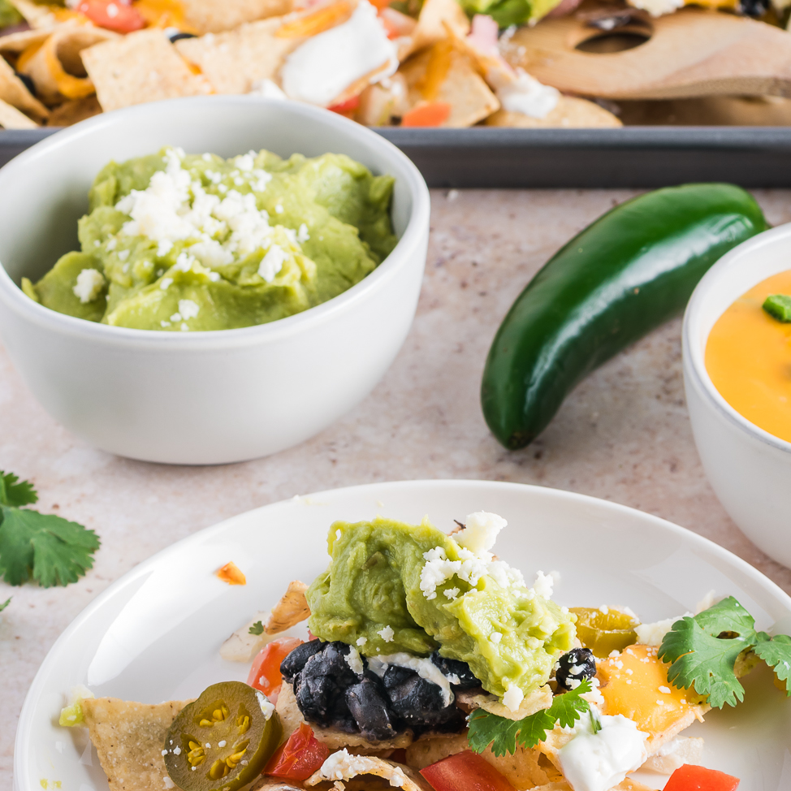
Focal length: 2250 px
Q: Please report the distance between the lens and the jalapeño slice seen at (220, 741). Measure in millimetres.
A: 503mm
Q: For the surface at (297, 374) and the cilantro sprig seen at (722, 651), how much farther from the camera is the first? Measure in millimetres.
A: 97mm
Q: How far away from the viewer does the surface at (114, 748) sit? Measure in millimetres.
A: 506mm
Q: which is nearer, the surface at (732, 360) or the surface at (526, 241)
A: The surface at (732, 360)
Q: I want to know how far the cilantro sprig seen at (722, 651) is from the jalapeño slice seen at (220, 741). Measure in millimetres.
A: 115mm
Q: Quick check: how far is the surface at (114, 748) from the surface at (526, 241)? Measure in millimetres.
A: 289mm
